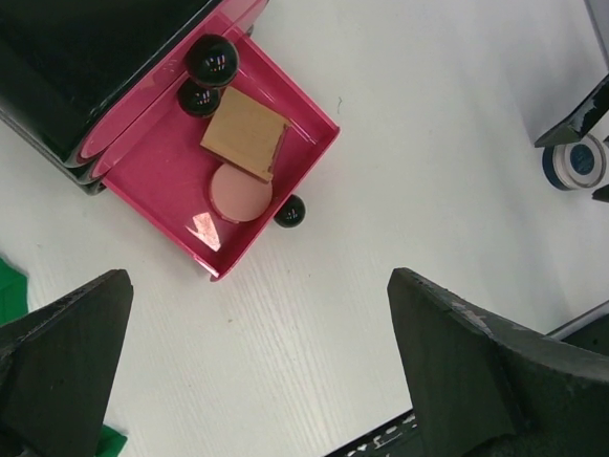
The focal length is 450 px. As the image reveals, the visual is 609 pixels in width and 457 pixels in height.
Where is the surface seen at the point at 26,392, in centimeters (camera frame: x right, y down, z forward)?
(-5.1, 3.0, 7.9)

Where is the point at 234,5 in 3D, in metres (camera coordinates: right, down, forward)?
(-0.041, -0.128, 0.254)

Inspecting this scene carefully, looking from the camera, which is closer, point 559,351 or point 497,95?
point 559,351

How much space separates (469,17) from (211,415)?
49.1cm

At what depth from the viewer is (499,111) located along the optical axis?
518mm

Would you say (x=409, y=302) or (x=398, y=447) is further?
(x=398, y=447)

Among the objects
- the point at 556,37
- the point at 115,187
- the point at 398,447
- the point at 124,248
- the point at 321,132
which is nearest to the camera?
the point at 115,187

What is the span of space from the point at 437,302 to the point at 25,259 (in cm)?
34.2

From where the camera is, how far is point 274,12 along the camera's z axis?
43.0cm

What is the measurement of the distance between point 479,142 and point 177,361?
38.3 cm

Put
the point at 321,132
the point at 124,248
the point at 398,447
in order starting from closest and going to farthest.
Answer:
1. the point at 124,248
2. the point at 321,132
3. the point at 398,447

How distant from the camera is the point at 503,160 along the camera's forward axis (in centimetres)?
51.5

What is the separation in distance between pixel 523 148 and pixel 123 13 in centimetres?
46.0

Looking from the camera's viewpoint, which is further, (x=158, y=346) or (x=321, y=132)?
(x=321, y=132)

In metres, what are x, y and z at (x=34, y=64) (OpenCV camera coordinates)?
(-0.125, -0.076, 0.196)

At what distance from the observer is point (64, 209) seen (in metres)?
0.355

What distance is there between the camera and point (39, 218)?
1.139 feet

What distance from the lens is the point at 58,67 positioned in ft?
0.649

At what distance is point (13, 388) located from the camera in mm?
75

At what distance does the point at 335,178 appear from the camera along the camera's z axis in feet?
1.451

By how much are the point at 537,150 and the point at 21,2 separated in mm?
518

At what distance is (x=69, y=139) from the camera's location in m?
0.210

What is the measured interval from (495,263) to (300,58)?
297 millimetres
